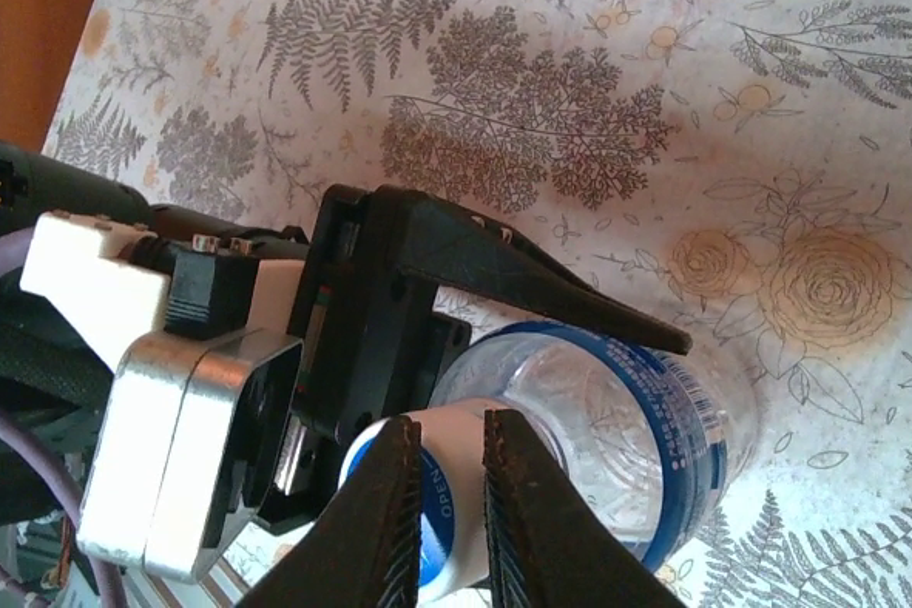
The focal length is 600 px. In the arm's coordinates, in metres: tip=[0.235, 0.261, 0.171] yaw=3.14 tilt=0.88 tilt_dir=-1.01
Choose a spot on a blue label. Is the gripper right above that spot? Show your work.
Blue label: at (437, 500)
Going straight down, the gripper lands at: (458, 443)
Gap right in the picture ≈ -0.002 m
Gap up in the picture ≈ -0.008 m
Picture right, in the arm's axes = (cos(yaw), sin(yaw)) = (cos(3.14), sin(3.14)) = (-1.000, 0.002)
Picture up, in the arm's axes = (-sin(yaw), cos(yaw)) = (-0.002, -1.000)
Move = gap right × picture right + gap up × picture up = -0.002 × (-1.000, 0.002) + (-0.008) × (-0.002, -1.000) = (0.002, 0.008) m
Target = tip + move = (0.235, 0.261) + (0.002, 0.008) = (0.237, 0.269) m
Distance to move = √(0.002² + 0.008²) = 0.008 m
Lined up (within 0.02 m)? 0.008 < 0.02, so yes
